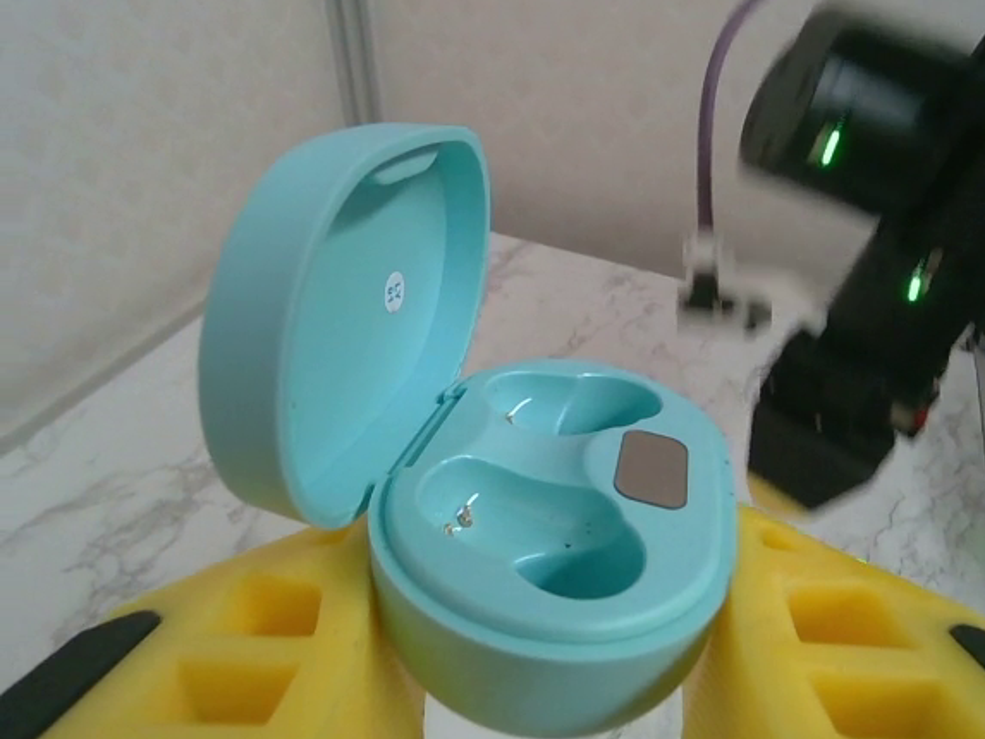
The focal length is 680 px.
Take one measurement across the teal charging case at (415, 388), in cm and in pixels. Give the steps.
Physical size ~ 6.5 cm
Edges: (253, 193), (669, 693)
Size in the image = sqrt((669 - 253)**2 + (693 - 193)**2) = 650 px
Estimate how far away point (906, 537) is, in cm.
48.0
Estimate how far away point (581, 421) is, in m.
0.102
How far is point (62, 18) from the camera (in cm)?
49.7
